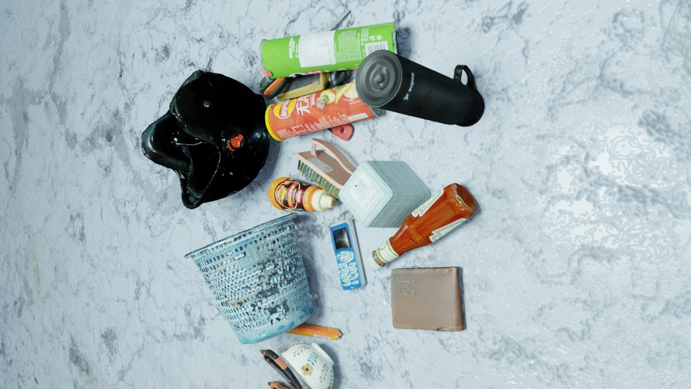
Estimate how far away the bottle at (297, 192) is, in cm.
94.6
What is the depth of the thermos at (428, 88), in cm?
67.6
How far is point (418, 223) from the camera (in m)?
0.77
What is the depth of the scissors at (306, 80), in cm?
94.6
